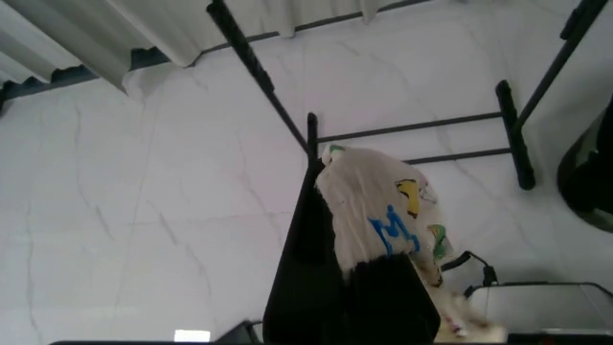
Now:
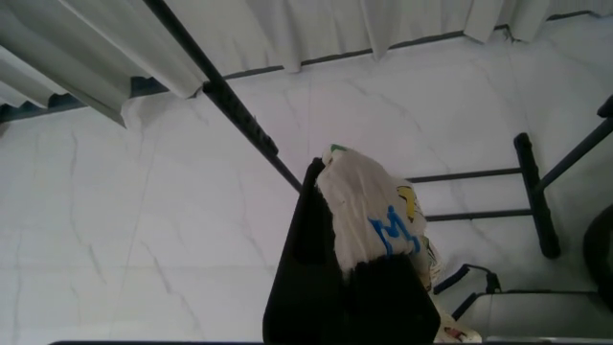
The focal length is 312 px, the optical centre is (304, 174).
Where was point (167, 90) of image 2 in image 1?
[167, 60]
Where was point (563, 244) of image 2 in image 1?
[538, 176]
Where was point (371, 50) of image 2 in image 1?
[361, 13]
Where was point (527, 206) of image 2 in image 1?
[507, 145]
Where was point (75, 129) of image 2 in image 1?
[77, 103]
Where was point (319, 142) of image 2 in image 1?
[315, 101]
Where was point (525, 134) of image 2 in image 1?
[505, 81]
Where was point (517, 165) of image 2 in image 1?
[498, 109]
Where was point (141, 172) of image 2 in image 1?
[144, 138]
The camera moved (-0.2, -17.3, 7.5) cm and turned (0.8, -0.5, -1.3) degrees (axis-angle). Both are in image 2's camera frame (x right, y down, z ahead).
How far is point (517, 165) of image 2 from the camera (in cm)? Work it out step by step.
In image 1: (498, 109)
Lens distortion: small
Corrected for the turn = (498, 109) rotated by (-0.8, 0.5, 1.3) degrees = (503, 118)
Shift in y = 118 - 165 = -47 px
Pixels from centre = 118 - 174 = -56 px
Depth = (focal length × move down - pixels from centre × move ahead) / shift = (312 × (-17.3) - (-56) × 7.5) / (-47) = (-5397.6 - (-420)) / (-47) = -4977.6 / (-47) = 105.9 cm
